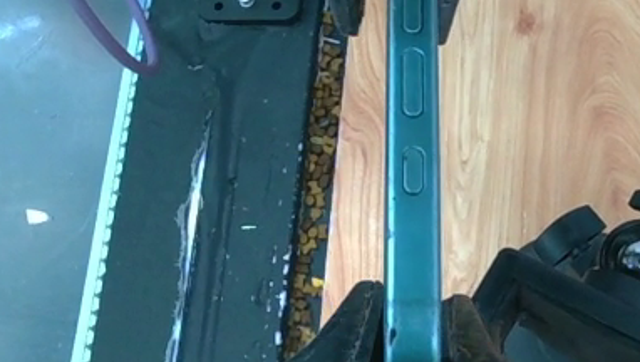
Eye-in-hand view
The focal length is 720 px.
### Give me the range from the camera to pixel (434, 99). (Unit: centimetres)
Roughly 10.4 centimetres.

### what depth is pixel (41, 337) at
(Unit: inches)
Roughly 18.6 inches.

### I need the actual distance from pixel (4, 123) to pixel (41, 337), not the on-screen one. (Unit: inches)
Roughly 5.9 inches.

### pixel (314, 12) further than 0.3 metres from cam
Yes.

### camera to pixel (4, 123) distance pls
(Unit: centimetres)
Roughly 52.7 centimetres.

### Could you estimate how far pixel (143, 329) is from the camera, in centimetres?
Roughly 45.4 centimetres.

